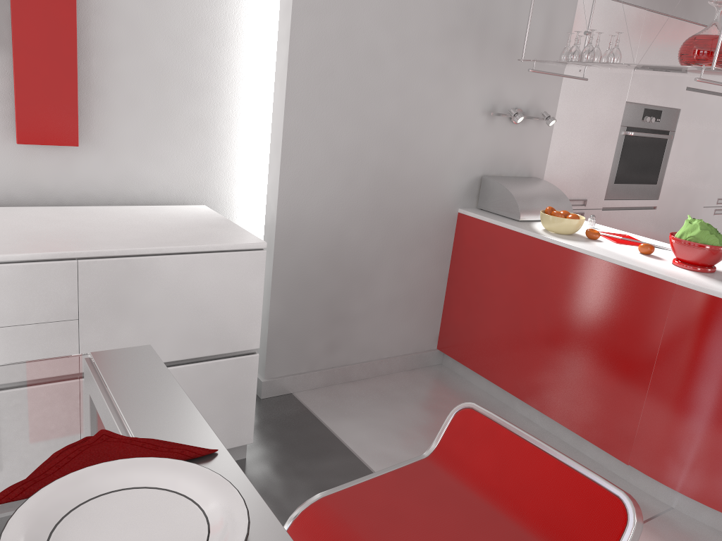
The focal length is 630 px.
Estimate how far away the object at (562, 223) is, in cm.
290.7
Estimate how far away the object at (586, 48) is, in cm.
289.6
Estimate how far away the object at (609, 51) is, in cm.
283.3
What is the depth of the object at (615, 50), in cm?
270.9
